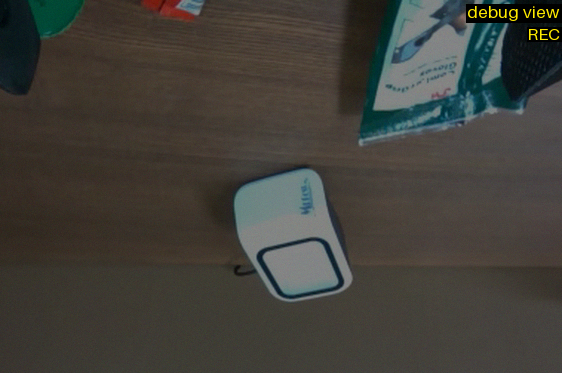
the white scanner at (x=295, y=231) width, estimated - 4 inches
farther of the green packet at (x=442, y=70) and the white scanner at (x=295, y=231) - The white scanner
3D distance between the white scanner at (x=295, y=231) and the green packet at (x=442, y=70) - 7 inches
